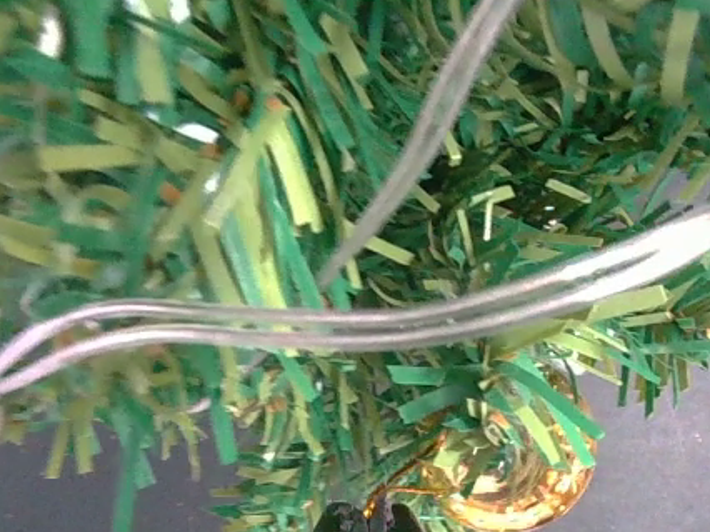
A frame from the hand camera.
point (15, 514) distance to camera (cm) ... 32
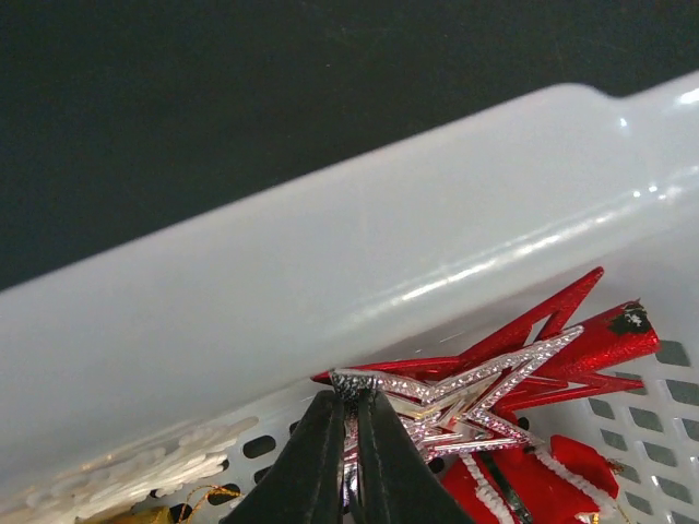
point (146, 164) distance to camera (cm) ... 14
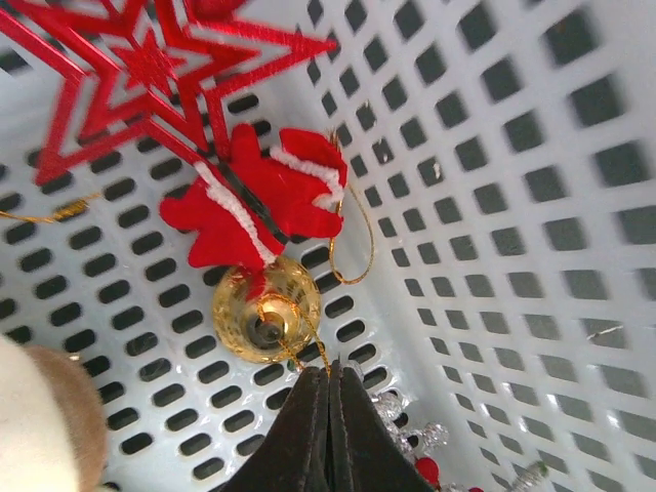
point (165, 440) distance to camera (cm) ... 13
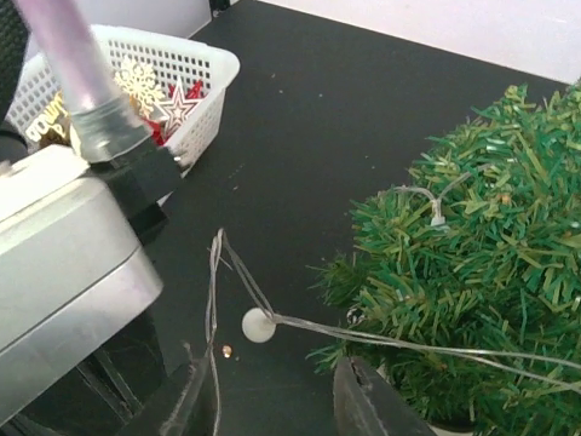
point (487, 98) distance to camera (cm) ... 66
